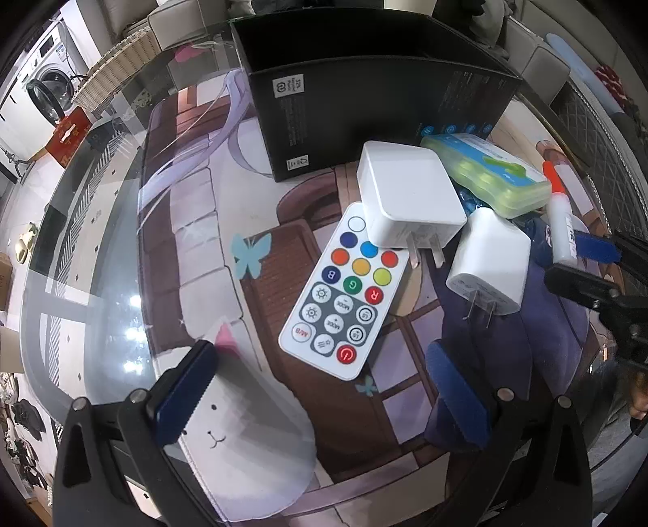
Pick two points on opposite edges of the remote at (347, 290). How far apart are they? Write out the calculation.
Actual span ≈ 3.9 cm
Edge pixels: (312, 272), (387, 311)
Apparent span = √((387 − 312)² + (311 − 272)²) = 85 px
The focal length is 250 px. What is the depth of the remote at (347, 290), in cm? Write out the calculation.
Depth = focal length × actual span ÷ apparent span = 250 × 3.9 ÷ 85 = 11.5 cm
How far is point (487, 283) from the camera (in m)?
0.095
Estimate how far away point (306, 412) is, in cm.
10.4
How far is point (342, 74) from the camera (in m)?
0.080
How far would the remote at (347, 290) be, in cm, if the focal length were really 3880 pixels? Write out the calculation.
Depth = focal length × actual span ÷ apparent span = 3880 × 3.9 ÷ 85 = 178.0 cm
